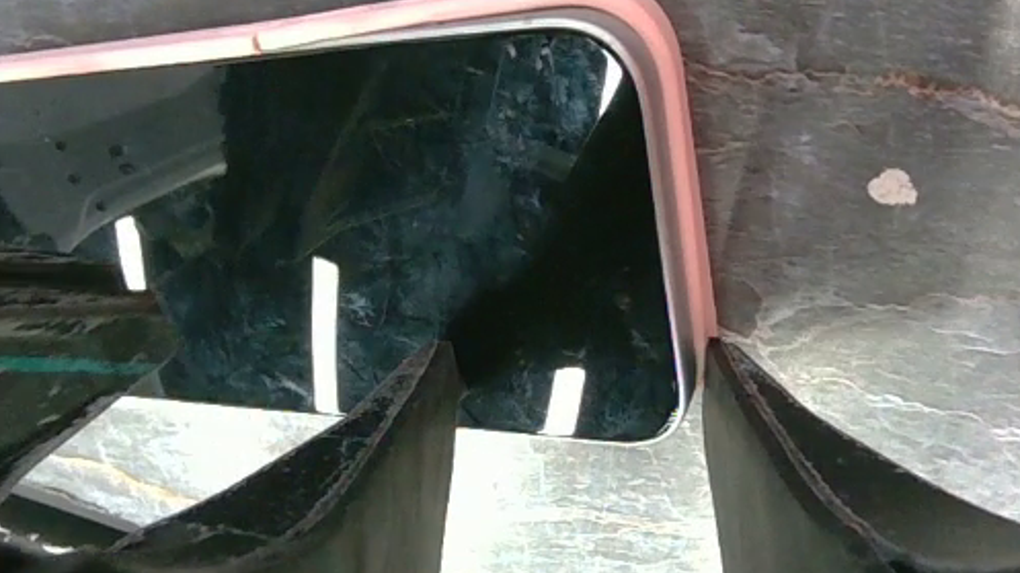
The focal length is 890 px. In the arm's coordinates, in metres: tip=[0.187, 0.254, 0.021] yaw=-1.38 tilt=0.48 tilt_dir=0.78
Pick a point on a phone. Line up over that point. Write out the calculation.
Phone: pixel (386, 175)
Going straight down, the gripper lands at: (579, 362)
Offset right in the image ≈ -0.032 m
Offset up in the image ≈ 0.031 m
Image right, in the arm's axes = (cos(yaw), sin(yaw)) = (cos(-1.38), sin(-1.38)) = (0.190, -0.982)
Image up, in the arm's axes = (-sin(yaw), cos(yaw)) = (0.982, 0.190)
Move = offset right * image right + offset up * image up = -0.032 * (0.190, -0.982) + 0.031 * (0.982, 0.190) = (0.024, 0.037) m
New position = tip + move = (0.187, 0.254) + (0.024, 0.037) = (0.211, 0.291) m
Distance to move = sqrt(0.024^2 + 0.037^2) = 0.044 m
Lined up already (within 0.02 m)? 0.044 >= 0.02, so no
